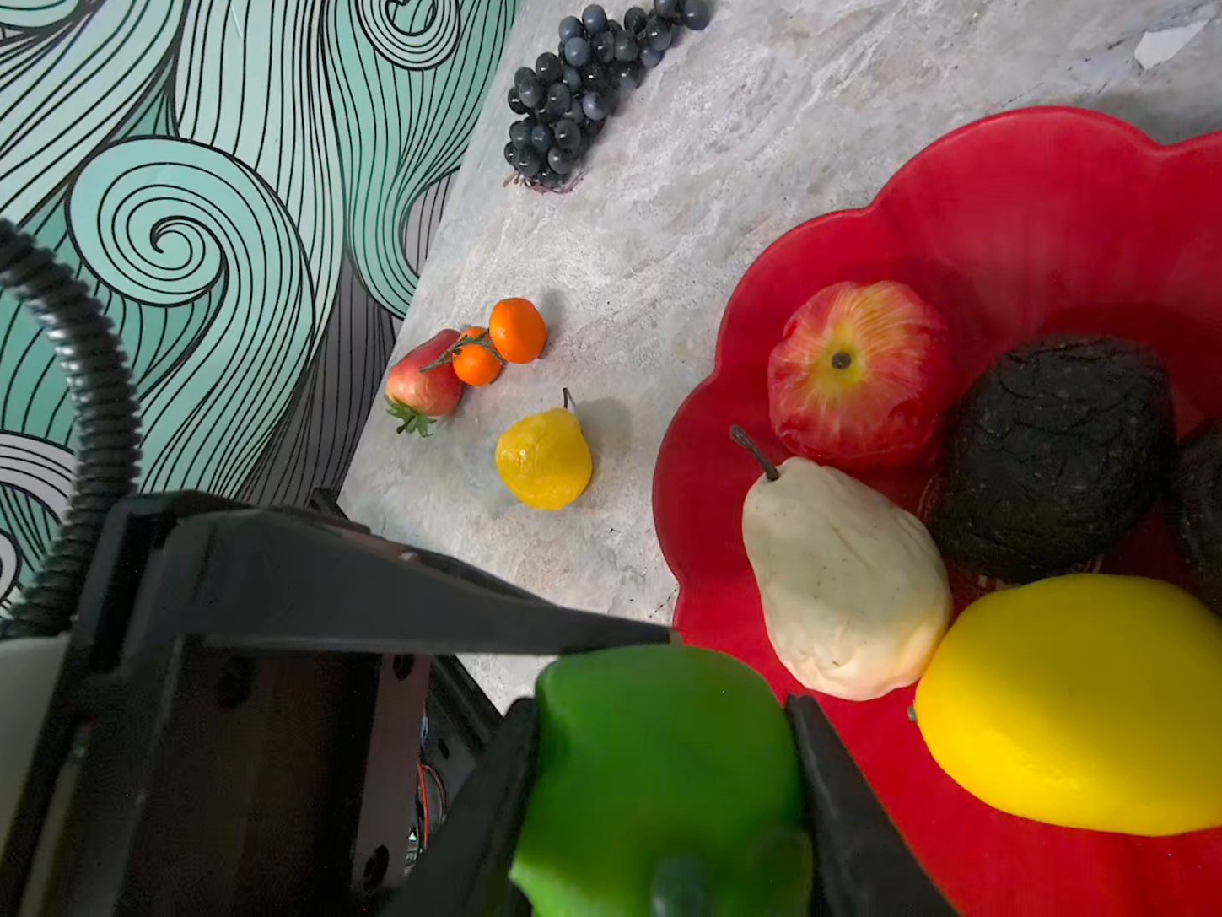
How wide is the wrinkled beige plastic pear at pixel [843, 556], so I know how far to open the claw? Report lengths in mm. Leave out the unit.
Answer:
58
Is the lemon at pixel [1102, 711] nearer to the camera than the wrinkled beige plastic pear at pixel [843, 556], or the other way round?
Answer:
lemon
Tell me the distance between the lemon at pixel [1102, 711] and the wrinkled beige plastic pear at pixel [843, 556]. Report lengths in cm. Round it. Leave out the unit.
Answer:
7
